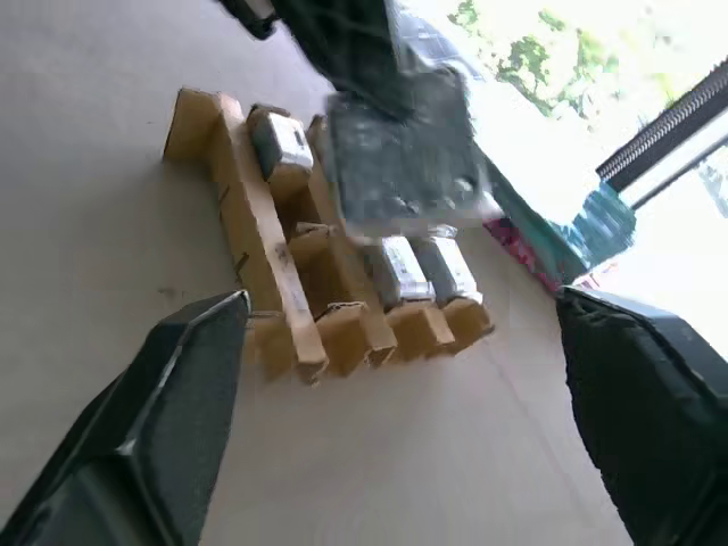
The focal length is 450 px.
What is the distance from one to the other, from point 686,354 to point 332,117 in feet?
0.380

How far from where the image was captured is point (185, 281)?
0.785 ft

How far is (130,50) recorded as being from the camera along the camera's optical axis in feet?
1.031

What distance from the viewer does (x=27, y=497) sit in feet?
0.180

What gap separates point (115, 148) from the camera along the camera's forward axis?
262mm

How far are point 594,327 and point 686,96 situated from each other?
2.418 ft

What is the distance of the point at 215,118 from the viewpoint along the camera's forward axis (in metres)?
0.268

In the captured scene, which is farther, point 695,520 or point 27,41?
point 27,41

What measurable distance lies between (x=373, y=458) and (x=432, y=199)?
15.6 centimetres

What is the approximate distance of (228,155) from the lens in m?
0.263

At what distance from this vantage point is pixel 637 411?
69mm

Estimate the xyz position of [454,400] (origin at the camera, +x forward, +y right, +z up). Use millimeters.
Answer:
(294, 63, -83)

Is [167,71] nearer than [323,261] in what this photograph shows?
No

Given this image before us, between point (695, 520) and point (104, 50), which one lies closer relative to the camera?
point (695, 520)

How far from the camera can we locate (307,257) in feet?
0.851

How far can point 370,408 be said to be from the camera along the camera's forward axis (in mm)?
257

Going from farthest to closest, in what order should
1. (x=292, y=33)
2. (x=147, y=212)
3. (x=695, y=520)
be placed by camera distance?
(x=147, y=212), (x=292, y=33), (x=695, y=520)

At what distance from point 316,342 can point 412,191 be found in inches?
3.91

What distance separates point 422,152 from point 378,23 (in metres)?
0.040

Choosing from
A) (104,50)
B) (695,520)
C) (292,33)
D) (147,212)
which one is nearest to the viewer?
(695,520)

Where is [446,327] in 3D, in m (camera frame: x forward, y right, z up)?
(0.272, 0.053, -0.032)

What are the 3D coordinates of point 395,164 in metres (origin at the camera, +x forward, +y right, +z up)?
(0.147, 0.012, 0.036)

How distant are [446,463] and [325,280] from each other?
0.128 meters
